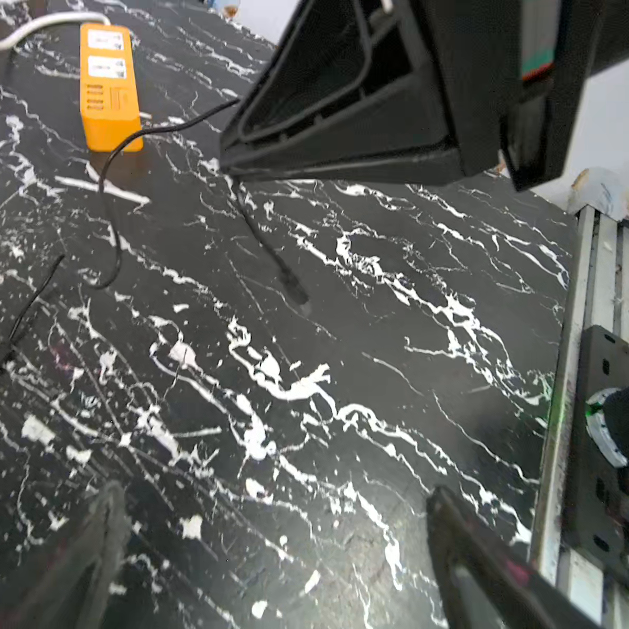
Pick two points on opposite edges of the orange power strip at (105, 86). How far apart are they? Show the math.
Physical size ≈ 4.9 cm
Edges: (80, 89), (135, 83)
Apparent size = sqrt((135 - 80)^2 + (89 - 83)^2) = 55 px
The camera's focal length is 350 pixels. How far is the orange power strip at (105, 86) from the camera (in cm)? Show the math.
Distance = focal length * physical size / apparent size = 350 * 4.9 / 55 = 31.2 cm
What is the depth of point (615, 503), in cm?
23.6
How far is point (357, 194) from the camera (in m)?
0.367
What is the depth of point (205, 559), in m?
0.189
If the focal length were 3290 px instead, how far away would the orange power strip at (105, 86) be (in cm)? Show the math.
Distance = focal length * physical size / apparent size = 3290 * 4.9 / 55 = 293.1 cm
